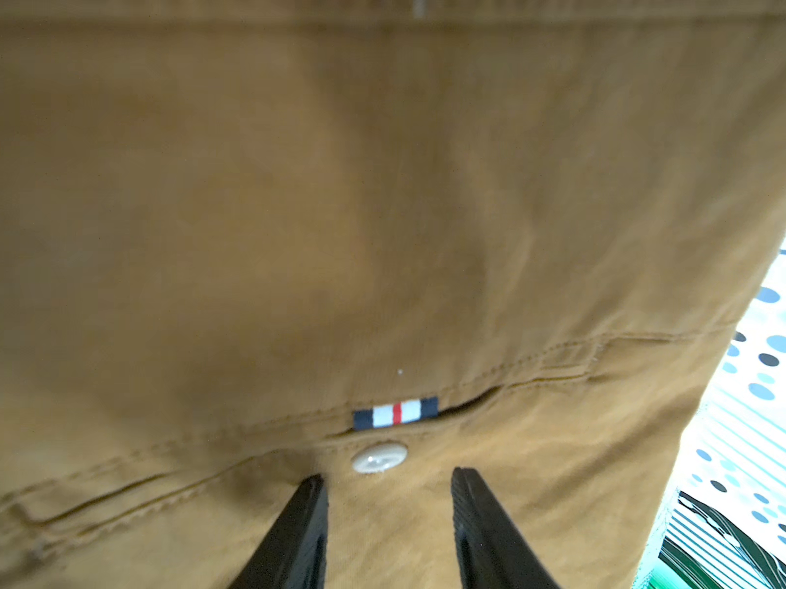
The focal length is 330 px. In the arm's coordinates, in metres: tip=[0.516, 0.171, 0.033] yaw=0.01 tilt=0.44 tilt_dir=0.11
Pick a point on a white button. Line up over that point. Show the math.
White button: at (382, 457)
Where the gripper would land: (377, 464)
Error right in the image ≈ 0.001 m
Error up in the image ≈ 0.002 m
Image right, in the arm's axes = (cos(yaw), sin(yaw)) = (cos(0.01), sin(0.01)) = (1.000, 0.010)
Image up, in the arm's axes = (-sin(yaw), cos(yaw)) = (-0.010, 1.000)
Move = error right * image right + error up * image up = 0.001 * (1.000, 0.010) + 0.002 * (-0.010, 1.000) = (0.001, 0.002) m
New position = tip + move = (0.516, 0.171) + (0.001, 0.002) = (0.517, 0.173) m
Length of the move = sqrt(0.001^2 + 0.002^2) = 0.002 m
Lined up to begin with (within 0.02 m)? 0.002 < 0.02, so yes
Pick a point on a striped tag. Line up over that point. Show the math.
Striped tag: at (415, 410)
Where the gripper would land: (377, 464)
Error right in the image ≈ 0.013 m
Error up in the image ≈ 0.014 m
Image right, in the arm's axes = (cos(yaw), sin(yaw)) = (cos(0.01), sin(0.01)) = (1.000, 0.010)
Image up, in the arm's axes = (-sin(yaw), cos(yaw)) = (-0.010, 1.000)
Move = error right * image right + error up * image up = 0.013 * (1.000, 0.010) + 0.014 * (-0.010, 1.000) = (0.013, 0.014) m
New position = tip + move = (0.516, 0.171) + (0.013, 0.014) = (0.529, 0.185) m
Length of the move = sqrt(0.013^2 + 0.014^2) = 0.019 m
Lined up to begin with (within 0.02 m)? 0.019 < 0.02, so yes
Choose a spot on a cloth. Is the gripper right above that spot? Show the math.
Cloth: at (261, 219)
Where the gripper would land: (377, 464)
Error right in the image ≈ -0.022 m
Error up in the image ≈ 0.071 m
Image right, in the arm's axes = (cos(yaw), sin(yaw)) = (cos(0.01), sin(0.01)) = (1.000, 0.010)
Image up, in the arm's axes = (-sin(yaw), cos(yaw)) = (-0.010, 1.000)
Move = error right * image right + error up * image up = -0.022 * (1.000, 0.010) + 0.071 * (-0.010, 1.000) = (-0.023, 0.071) m
New position = tip + move = (0.516, 0.171) + (-0.023, 0.071) = (0.493, 0.242) m
Length of the move = sqrt((-0.023)^2 + 0.071^2) = 0.075 m
Lined up (within 0.02 m)? 0.075 >= 0.02, so no
